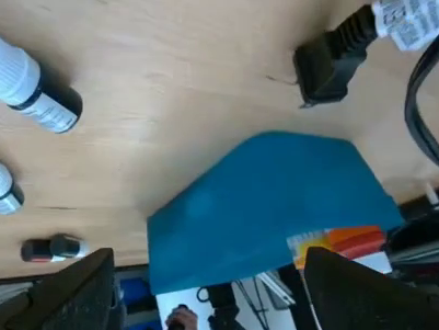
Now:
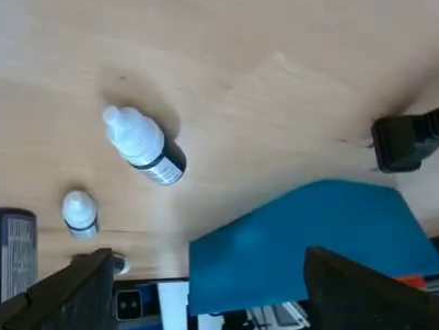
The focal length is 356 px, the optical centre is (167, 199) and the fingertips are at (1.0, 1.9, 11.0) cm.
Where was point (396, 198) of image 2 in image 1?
[350, 151]
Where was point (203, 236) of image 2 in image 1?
[159, 209]
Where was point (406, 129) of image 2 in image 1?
[323, 49]
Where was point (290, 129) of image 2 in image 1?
[203, 63]
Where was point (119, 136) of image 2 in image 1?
out of view
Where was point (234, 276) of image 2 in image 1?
[194, 252]
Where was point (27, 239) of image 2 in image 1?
out of view
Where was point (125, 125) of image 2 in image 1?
out of view
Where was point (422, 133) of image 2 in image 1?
[337, 49]
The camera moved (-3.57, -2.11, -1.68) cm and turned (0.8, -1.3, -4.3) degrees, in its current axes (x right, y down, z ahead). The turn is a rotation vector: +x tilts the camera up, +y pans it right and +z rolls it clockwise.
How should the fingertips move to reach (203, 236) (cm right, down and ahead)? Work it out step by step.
In image 1: (159, 209)
Lens distortion: small
With the camera's turn undone = (159, 209) rotated by (-0.8, 1.3, 4.3) degrees = (166, 214)
Parallax in x = 166 - 203 = -37 px
Pixels from centre = 166 - 167 = -1 px
Depth = (focal length · move right - pixels from centre · move ahead) / parallax = (356 · (-3.57) - (-1) · (-1.68)) / (-37) = (-1270.92 - 1.68) / (-37) = -1272.6 / (-37) = 34.4 cm
Right of the camera = (x - centre x) · depth / focal length = (203 - 167) · 34.4 / 356 = 3.5 cm
Down from the camera = (y - centre y) · depth / focal length = (236 - 199) · 34.4 / 356 = 3.6 cm
Offset = (right, down, depth) - fingertips = (3.5, 3.6, 34.4) - (1.0, 1.9, 11.0) = (2.5, 1.7, 23.4) cm
Between the fingers? no
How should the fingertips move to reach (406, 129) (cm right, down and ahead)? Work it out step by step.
In image 1: (323, 49)
Lens distortion: small
With the camera's turn undone = (323, 49) rotated by (-0.8, 1.3, 4.3) degrees = (343, 66)
Parallax in x = 343 - 406 = -63 px
Pixels from centre = 343 - 167 = 176 px
Depth = (focal length · move right - pixels from centre · move ahead) / parallax = (356 · (-3.57) - 176 · (-1.68)) / (-63) = (-1270.92 - (-295.68)) / (-63) = -975.24 / (-63) = 15.5 cm
Right of the camera ≈ 10.6 cm
Down from the camera ≈ -3.1 cm
Offset = (right, down, depth) - fingertips = (10.6, -3.1, 15.5) - (1.0, 1.9, 11.0) = (9.6, -5.0, 4.5) cm
Between the fingers? no
